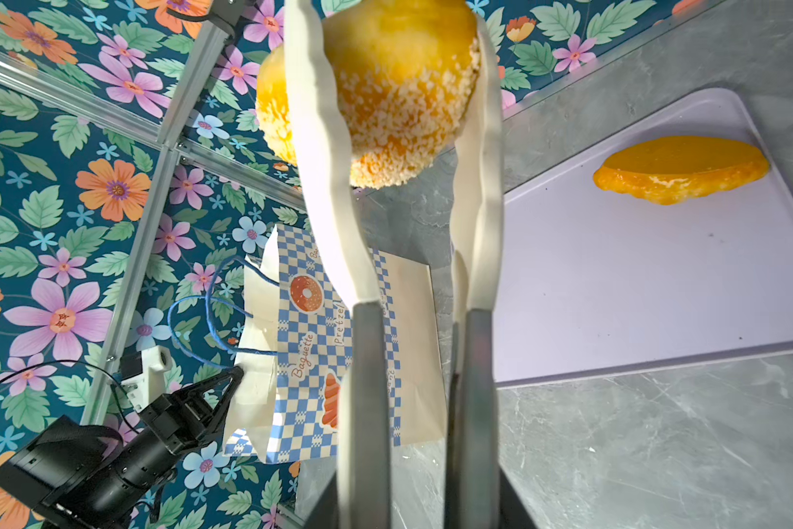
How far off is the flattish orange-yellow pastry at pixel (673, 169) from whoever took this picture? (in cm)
Its depth is about 32.6cm.
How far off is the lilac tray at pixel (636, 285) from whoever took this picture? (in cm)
Its depth is about 37.2cm.
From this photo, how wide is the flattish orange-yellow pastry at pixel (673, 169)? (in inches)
Looks like 2.6in.
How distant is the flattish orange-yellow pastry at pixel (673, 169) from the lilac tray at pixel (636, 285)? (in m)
Looks like 0.118m.
